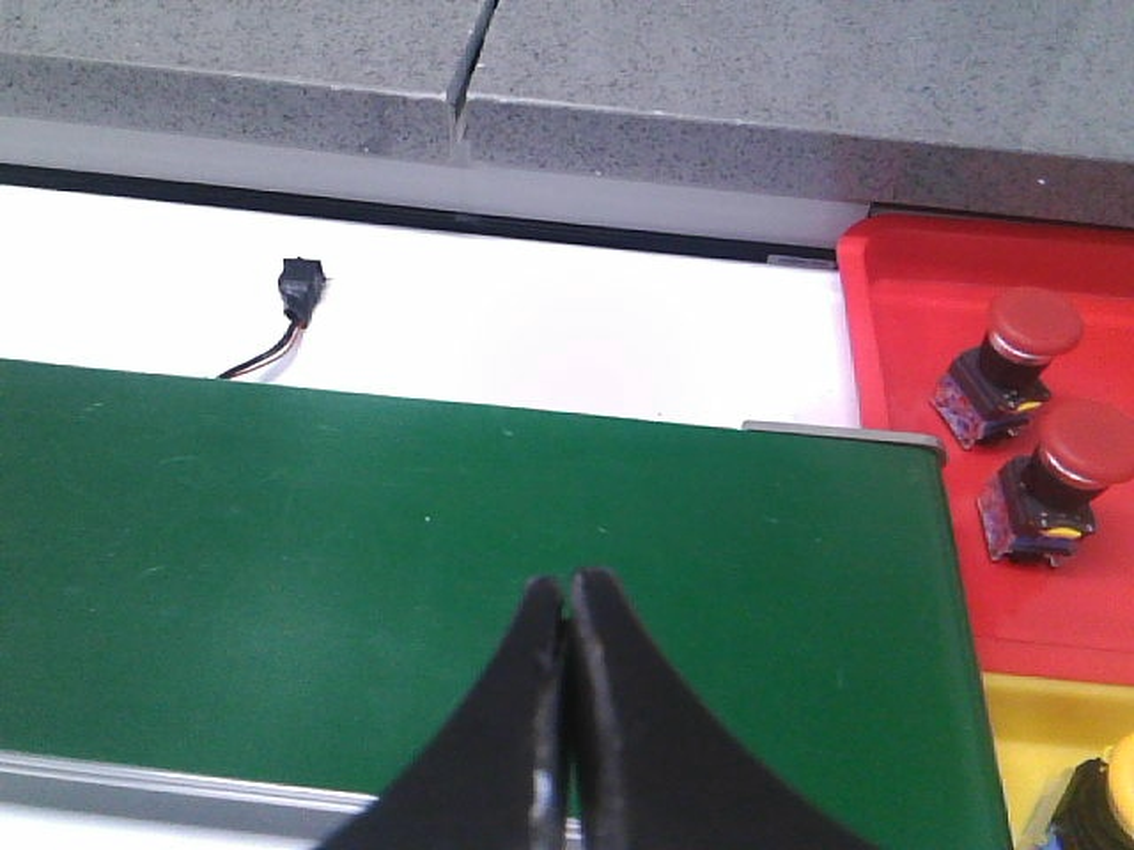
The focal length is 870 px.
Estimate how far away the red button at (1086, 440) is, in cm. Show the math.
Actual span: about 3.5 cm
Opposite edges: (1086, 401), (1086, 487)
Span in pixels = 487 - 401 = 86 px
Distance = focal length * actual span / span in pixels = 870 * 3.5 / 86 = 35.4 cm
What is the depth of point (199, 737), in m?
0.267
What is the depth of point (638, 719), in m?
0.078
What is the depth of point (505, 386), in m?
0.440
